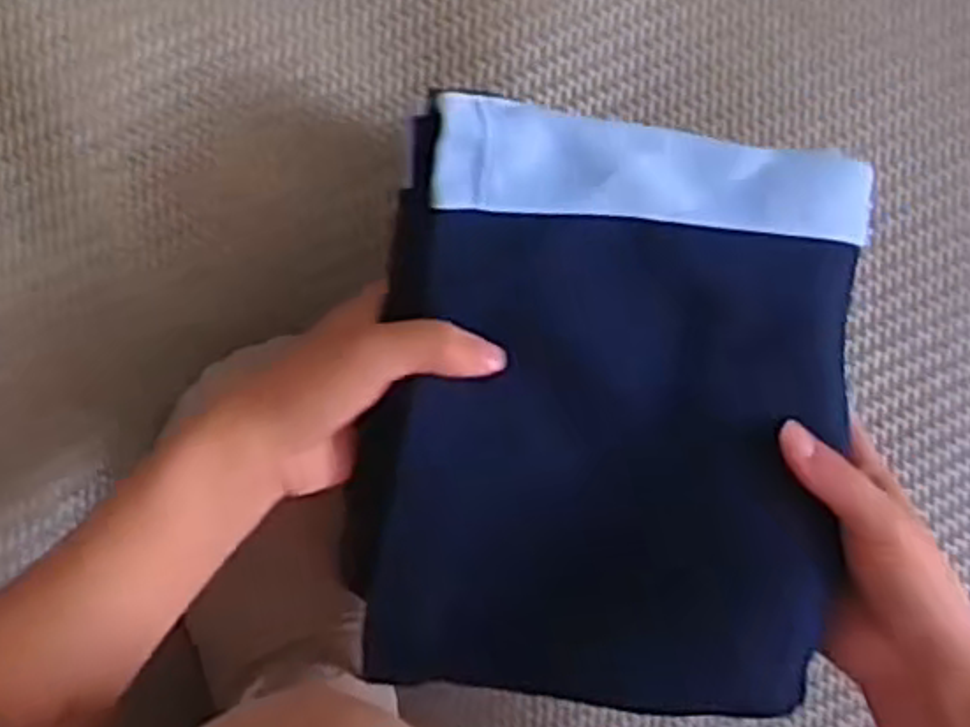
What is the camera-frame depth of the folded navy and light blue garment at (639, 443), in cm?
43.9
